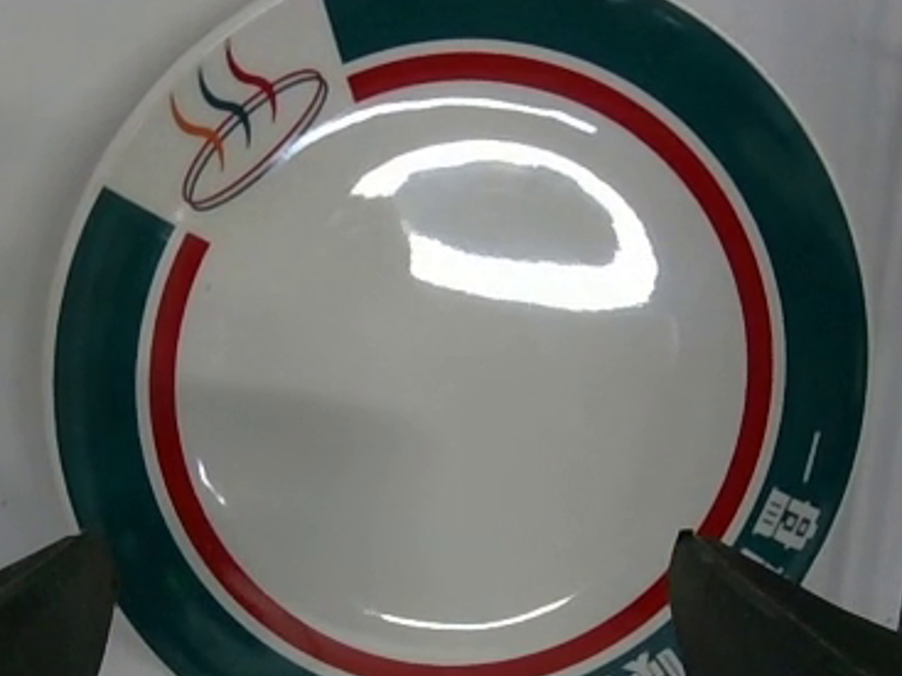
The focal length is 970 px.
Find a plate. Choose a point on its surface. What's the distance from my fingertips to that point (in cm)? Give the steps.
Where the fingertips would meet: at (385, 559), depth ≈ 14.9 cm
Plate: at (460, 279), depth ≈ 23.5 cm
Forward = object depth - fingertip depth = 23.5 - 14.9 = 8.6 cm
Right of the fingertips ≈ 1.4 cm
Down from the fingertips ≈ -5.7 cm
Straight-line distance = √(forward² + right² + down²) = √(8.6² + 1.4² + (-5.7)²) = 10.4 cm
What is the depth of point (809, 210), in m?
0.237
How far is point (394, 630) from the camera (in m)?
0.250
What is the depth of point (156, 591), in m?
0.228
